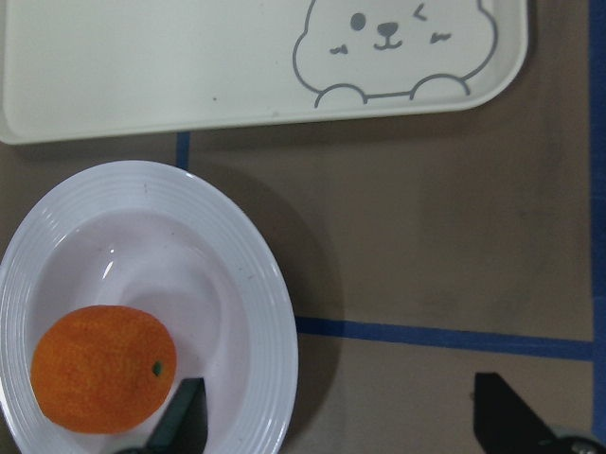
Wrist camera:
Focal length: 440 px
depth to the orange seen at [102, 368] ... 22.7 cm
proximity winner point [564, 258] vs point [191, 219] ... point [564, 258]
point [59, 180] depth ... 32.5 cm
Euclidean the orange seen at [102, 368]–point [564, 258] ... 24.4 cm
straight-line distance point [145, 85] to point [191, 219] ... 11.3 cm
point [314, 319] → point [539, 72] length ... 18.2 cm
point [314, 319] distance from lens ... 25.9 cm
